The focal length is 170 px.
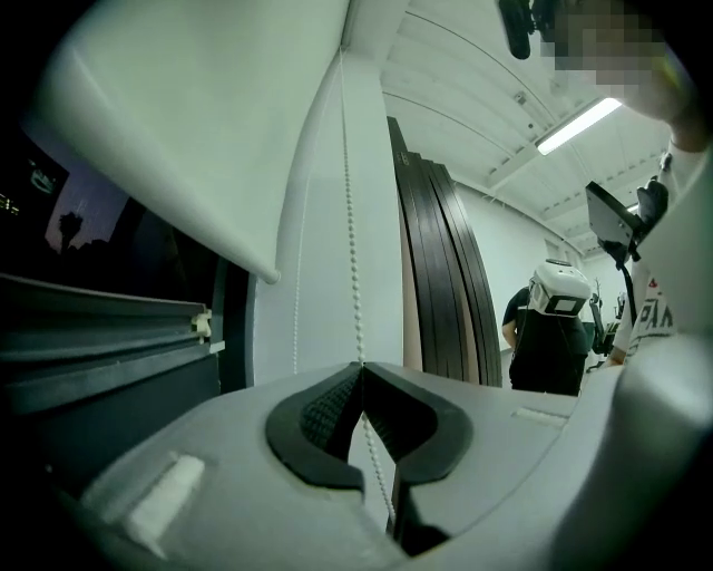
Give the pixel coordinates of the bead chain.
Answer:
(352, 223)

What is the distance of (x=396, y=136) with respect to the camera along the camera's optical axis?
43.5cm

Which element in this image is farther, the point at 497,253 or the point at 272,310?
the point at 497,253

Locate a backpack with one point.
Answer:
[556,290]

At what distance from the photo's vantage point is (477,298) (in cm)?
52.5

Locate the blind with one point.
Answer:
[189,122]

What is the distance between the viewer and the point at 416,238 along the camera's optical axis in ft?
1.281

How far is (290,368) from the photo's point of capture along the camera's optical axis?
0.238 m

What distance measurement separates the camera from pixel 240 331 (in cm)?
20.5

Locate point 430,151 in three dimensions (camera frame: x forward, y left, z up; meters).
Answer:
(1.537, -0.827, 1.508)

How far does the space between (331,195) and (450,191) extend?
22.70 inches

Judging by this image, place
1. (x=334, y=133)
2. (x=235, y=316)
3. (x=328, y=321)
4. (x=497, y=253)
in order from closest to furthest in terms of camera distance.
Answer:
(x=235, y=316), (x=328, y=321), (x=334, y=133), (x=497, y=253)

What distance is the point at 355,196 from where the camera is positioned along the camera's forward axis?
1.027ft

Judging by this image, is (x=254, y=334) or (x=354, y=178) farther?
(x=354, y=178)

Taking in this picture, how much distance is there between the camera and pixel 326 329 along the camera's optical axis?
0.864ft

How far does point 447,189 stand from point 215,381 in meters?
0.883

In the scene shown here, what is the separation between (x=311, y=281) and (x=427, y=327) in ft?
0.919

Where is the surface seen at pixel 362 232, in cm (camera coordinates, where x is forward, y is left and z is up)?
(30.4, -0.8, 9.4)

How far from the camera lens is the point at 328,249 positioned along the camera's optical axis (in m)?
0.284

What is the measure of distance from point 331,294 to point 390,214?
0.199 metres
